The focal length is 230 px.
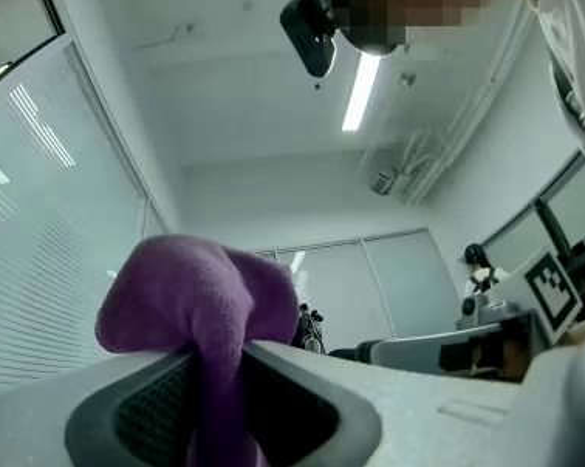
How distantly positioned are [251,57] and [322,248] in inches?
97.49

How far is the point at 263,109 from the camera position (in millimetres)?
2824

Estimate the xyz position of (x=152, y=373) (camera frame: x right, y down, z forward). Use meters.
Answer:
(-0.042, 0.047, 0.059)

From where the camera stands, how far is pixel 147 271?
98 millimetres

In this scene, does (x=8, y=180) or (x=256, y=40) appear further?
(x=256, y=40)

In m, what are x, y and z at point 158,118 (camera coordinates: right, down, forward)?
(-1.434, -1.337, 2.161)

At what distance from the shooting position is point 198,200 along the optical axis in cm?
315.9

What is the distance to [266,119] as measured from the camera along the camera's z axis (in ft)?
9.809

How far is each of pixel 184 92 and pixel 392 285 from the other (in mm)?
3541

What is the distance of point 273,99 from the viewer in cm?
274.4

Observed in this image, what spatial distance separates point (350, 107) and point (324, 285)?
2.028 m

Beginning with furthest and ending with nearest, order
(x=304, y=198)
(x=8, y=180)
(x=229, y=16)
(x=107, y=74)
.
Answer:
(x=304, y=198), (x=229, y=16), (x=107, y=74), (x=8, y=180)

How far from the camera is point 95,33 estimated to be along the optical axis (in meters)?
0.763

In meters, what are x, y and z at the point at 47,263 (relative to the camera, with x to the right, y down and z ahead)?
(-0.811, 0.112, 0.503)

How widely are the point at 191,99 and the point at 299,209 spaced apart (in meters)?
2.055

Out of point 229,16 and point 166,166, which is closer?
point 229,16

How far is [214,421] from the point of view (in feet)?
0.257

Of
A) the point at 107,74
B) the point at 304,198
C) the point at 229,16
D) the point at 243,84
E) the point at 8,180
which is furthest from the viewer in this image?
the point at 304,198

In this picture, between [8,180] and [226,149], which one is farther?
[226,149]

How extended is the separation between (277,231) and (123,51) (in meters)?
2.637

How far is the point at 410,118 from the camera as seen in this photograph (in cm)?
341.1

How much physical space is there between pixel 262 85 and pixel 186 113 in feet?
3.280

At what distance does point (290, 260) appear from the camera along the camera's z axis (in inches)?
119.97
